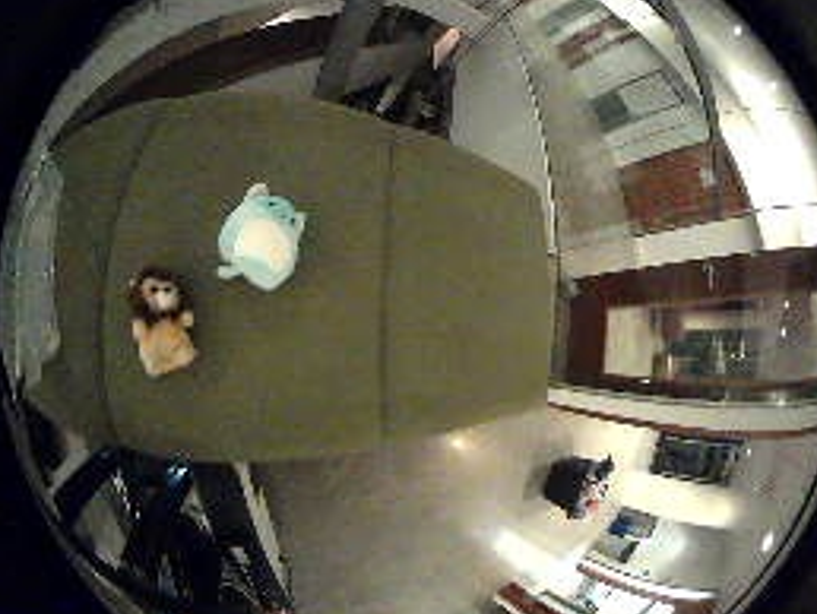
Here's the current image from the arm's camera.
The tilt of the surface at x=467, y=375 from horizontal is 0 degrees.
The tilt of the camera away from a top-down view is 26 degrees.
